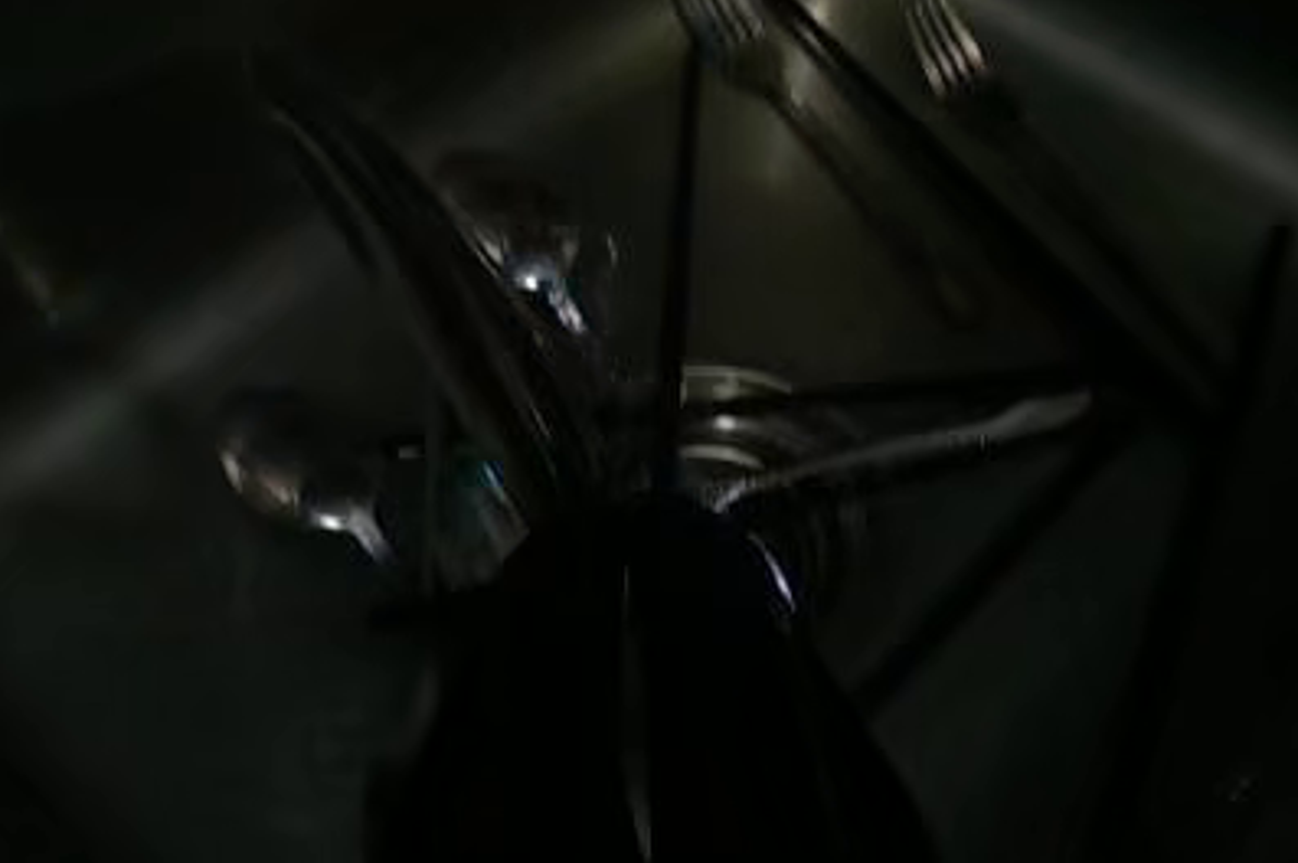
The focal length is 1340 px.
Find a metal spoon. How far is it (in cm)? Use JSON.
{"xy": [289, 465], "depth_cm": 38.2}
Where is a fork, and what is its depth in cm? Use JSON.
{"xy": [717, 14], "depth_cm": 48.0}
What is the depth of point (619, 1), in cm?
47.0
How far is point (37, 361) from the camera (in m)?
0.372
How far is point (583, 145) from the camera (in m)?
0.455
